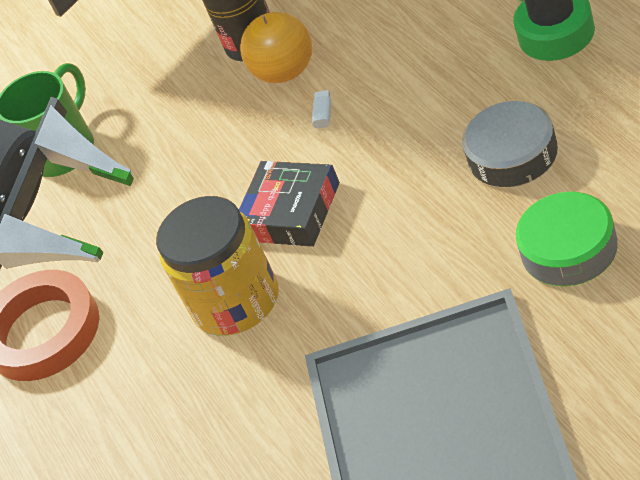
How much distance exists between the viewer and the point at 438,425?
131.1 centimetres

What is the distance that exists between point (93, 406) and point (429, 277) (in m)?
0.325

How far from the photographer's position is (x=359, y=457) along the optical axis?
1313 mm

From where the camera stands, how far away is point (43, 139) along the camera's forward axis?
107.6 centimetres

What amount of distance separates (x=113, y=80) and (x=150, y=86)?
0.050 meters

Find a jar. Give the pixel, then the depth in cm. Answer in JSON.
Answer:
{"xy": [217, 265], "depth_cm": 137.4}

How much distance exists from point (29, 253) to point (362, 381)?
1.295ft

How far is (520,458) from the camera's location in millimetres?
1268

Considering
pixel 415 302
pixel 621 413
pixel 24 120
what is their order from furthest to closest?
1. pixel 24 120
2. pixel 415 302
3. pixel 621 413

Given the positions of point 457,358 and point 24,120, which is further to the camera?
point 24,120

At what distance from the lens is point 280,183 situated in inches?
59.57

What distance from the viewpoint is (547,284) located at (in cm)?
137.8

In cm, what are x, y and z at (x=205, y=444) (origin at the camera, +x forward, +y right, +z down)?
(137.2, -9.9, 17.7)

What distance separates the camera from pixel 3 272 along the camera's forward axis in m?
1.584

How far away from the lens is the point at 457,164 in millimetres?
1502

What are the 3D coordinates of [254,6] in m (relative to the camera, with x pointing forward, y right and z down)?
(1.646, -0.068, -0.242)

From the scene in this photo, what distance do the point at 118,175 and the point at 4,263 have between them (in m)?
0.099

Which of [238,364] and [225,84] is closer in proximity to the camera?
[238,364]
